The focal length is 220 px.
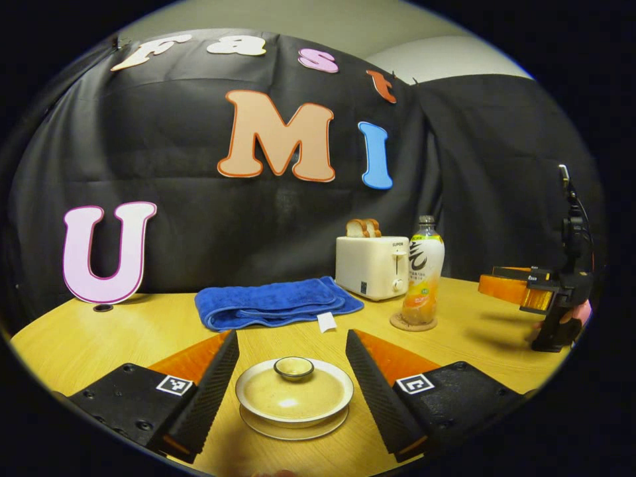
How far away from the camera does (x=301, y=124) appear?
0.585 m

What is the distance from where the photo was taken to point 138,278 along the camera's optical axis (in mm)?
377

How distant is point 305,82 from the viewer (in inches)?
23.06

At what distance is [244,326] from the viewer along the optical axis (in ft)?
1.036

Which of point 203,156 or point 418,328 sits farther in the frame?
point 203,156

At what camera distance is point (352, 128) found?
69.5 cm

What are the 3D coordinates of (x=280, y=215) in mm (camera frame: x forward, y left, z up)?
(592, 106, 74)

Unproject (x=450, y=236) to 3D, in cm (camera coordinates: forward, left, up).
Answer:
(87.3, -63.6, 1.2)

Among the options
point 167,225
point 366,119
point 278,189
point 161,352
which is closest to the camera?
point 161,352

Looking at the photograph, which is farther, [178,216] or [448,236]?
[448,236]

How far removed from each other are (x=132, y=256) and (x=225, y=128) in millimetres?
461

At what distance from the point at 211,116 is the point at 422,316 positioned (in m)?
0.740

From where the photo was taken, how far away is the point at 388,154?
0.795 m

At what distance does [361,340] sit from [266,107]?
686 mm

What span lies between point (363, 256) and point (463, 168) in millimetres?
819

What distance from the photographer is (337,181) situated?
67.0cm

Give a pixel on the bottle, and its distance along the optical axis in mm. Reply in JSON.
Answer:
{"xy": [424, 278], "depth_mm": 332}

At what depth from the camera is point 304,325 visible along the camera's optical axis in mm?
346
